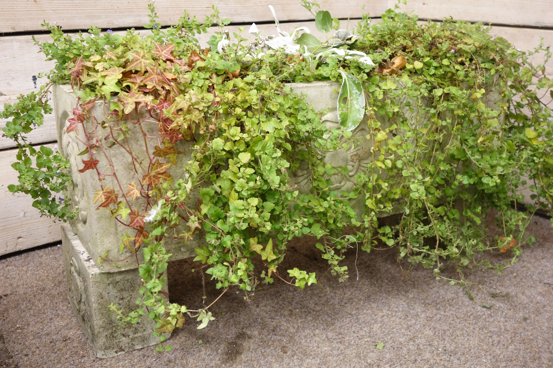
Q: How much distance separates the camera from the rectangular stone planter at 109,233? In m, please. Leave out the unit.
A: 0.937
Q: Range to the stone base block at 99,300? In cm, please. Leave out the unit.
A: 96.2
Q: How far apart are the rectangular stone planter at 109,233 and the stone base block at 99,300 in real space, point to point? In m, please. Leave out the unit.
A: 0.108
